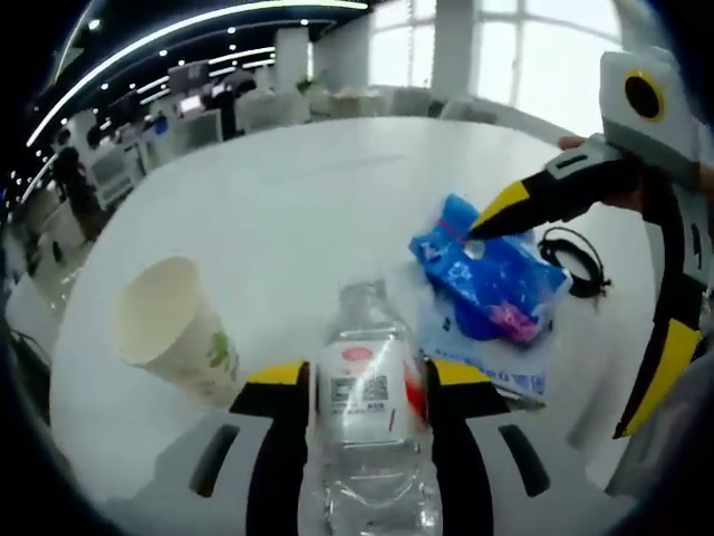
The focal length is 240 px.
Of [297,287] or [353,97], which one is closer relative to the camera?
[297,287]

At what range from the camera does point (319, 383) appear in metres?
0.093

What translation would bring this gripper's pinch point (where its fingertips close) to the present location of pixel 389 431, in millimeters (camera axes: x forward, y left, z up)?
(-51, -12, -15)

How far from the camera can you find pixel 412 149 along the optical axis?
1.750 ft

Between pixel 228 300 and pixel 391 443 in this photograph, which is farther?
pixel 228 300

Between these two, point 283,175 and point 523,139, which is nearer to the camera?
point 283,175

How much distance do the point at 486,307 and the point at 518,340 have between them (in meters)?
0.035

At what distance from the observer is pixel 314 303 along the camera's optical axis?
190 mm

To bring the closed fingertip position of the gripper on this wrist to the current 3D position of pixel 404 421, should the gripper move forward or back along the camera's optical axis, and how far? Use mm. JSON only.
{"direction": "back", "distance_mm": 48}

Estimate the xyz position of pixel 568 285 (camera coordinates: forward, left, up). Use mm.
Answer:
(129, -152, -18)

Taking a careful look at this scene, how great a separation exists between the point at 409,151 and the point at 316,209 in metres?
0.335

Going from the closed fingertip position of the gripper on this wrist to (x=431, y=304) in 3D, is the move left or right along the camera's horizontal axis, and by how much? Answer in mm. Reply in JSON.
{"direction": "right", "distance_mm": 53}

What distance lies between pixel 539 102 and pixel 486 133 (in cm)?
150.6

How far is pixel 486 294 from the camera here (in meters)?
0.161

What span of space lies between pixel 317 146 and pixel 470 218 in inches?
18.85

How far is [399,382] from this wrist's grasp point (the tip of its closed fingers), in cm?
4.1

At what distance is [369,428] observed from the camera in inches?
2.93

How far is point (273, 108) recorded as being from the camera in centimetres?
163.3

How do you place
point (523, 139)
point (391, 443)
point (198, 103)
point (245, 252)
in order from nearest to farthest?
point (391, 443), point (245, 252), point (523, 139), point (198, 103)

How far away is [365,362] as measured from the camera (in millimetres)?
93

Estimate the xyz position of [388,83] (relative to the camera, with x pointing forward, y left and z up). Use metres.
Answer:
(3.062, -0.365, 2.909)

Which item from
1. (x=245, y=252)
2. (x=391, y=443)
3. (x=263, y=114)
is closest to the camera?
(x=391, y=443)

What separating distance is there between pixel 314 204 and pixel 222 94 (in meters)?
2.151

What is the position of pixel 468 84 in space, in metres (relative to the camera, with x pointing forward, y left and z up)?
(1.993, -1.180, 2.057)

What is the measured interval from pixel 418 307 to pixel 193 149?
2.262 meters

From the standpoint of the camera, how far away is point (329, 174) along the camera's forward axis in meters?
0.390

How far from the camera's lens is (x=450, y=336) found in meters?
0.158
